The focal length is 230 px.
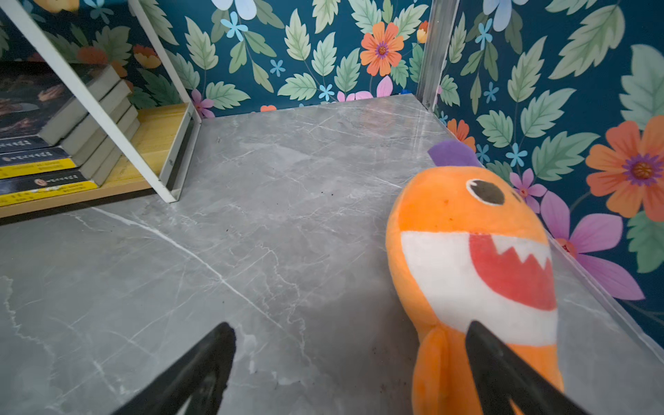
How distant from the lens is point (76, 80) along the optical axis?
0.619ft

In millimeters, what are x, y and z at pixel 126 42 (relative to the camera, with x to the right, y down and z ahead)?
(-360, -241, 379)

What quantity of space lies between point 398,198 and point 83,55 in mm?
557

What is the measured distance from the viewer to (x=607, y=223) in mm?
239

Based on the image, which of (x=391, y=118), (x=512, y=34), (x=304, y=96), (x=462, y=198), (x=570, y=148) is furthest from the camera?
(x=304, y=96)

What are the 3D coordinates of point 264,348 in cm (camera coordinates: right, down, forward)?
(-6.4, 10.9, 18.2)

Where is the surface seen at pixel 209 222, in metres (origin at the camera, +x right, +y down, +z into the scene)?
(-0.160, 0.024, 0.270)

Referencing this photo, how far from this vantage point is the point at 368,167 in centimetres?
32.8

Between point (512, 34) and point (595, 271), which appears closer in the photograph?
point (595, 271)

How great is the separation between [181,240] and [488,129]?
0.458 m

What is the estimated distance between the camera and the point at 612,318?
0.186 m

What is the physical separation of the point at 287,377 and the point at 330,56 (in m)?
0.473

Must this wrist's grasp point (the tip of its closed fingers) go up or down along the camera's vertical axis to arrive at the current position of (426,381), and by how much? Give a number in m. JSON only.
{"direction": "down", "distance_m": 0.033}

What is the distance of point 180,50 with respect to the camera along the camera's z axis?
0.400 meters

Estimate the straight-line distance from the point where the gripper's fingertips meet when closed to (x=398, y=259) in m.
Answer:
0.062

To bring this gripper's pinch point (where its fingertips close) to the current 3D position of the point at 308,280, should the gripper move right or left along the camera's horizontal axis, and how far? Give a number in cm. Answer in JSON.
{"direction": "left", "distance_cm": 3.4}

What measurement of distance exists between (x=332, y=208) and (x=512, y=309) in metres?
0.195

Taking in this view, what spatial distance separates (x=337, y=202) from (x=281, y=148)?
0.144 metres

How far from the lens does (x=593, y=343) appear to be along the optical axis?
6.91 inches

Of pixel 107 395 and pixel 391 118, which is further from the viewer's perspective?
pixel 391 118

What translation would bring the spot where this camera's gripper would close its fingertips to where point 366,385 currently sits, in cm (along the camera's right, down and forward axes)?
(1.5, 7.2, 7.1)

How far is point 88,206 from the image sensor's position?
0.290 meters

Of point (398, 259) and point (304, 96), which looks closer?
point (398, 259)

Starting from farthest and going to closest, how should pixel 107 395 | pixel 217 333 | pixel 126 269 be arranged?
pixel 126 269 > pixel 107 395 > pixel 217 333

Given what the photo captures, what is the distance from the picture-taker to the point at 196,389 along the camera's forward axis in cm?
7.5

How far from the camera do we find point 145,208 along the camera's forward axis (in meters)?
0.286

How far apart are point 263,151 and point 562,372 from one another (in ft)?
1.279
